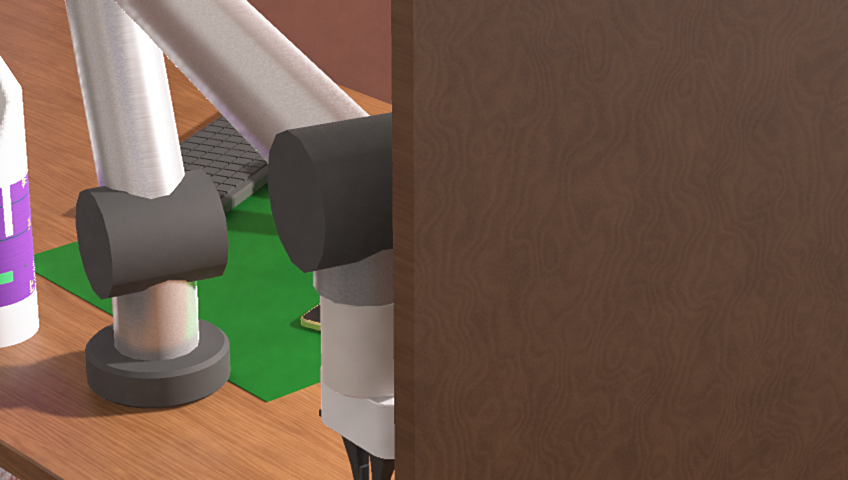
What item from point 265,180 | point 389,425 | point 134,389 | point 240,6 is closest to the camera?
point 389,425

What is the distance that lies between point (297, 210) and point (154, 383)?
0.496m

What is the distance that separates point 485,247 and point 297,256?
14.0cm

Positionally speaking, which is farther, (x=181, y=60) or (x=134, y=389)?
(x=134, y=389)

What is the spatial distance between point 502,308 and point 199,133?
1.118 meters

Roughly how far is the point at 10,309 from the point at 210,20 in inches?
19.62

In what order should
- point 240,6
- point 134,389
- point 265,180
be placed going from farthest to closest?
point 265,180, point 134,389, point 240,6

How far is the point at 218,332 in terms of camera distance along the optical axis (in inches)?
81.01

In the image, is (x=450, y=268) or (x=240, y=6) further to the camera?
(x=240, y=6)

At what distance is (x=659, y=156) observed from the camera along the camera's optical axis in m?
1.576

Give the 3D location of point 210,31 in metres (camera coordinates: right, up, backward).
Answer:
(-0.157, 0.154, -1.707)

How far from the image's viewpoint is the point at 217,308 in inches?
86.15

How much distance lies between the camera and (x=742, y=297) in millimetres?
1688

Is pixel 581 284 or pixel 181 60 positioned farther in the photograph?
pixel 181 60

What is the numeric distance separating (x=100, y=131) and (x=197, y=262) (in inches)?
5.45

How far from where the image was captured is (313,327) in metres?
2.142

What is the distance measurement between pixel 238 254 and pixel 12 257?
28.7 cm

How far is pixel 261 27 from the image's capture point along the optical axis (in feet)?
5.571

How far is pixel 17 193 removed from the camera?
6.808 feet

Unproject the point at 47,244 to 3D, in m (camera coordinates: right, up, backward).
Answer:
(-0.380, -0.005, -2.334)

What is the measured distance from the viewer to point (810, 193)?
1.708m

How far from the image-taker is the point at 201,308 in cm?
218.8

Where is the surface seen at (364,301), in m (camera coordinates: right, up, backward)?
(-0.040, -0.041, -1.547)
